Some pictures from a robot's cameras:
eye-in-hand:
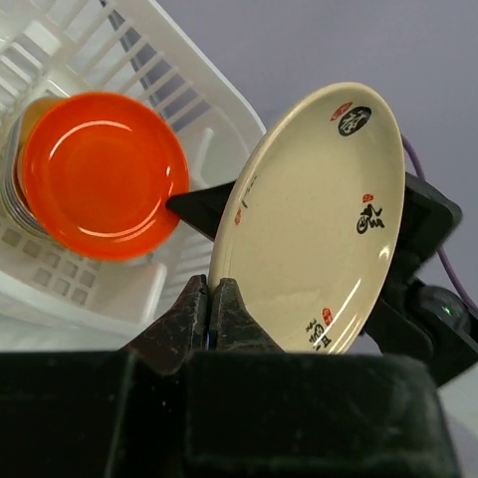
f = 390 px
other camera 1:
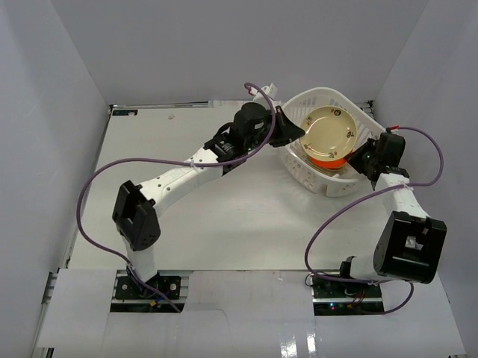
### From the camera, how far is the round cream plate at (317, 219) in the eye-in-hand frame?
about 20.3 centimeters

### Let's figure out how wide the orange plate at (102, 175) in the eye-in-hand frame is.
about 15.7 centimeters

